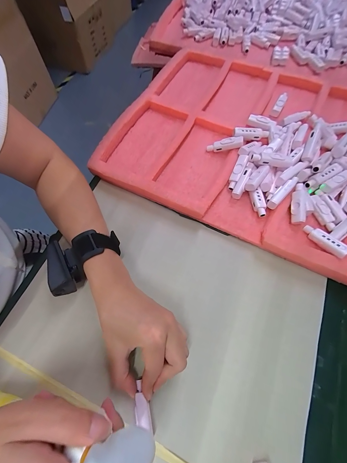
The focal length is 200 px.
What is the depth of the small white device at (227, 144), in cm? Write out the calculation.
Edge pixels: (206, 148), (243, 140)
Actual size ≈ 6.3 cm
Size in pixels = √((243 - 206)² + (148 - 140)²) = 38 px
Distance from the camera = focal length × actual size / size in pixels = 200 × 6.3 / 38 = 33.2 cm
